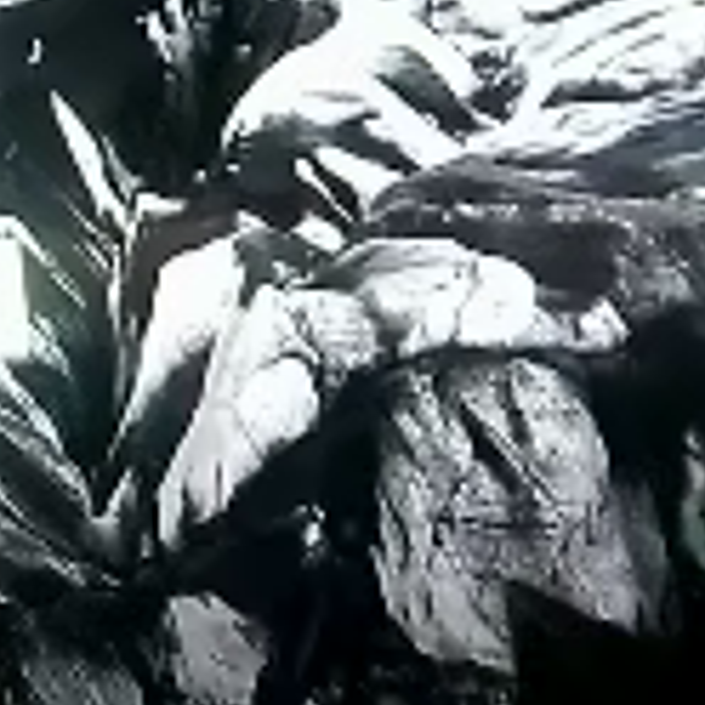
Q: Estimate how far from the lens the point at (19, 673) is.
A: Around 33.6 cm
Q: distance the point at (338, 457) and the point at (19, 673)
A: Around 10.4 cm
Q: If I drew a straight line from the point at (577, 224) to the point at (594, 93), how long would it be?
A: Around 3.0 cm
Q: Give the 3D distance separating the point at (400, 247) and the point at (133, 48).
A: Around 7.8 cm
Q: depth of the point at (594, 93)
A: Around 31.0 cm
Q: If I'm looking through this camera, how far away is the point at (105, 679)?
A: Around 33.7 cm
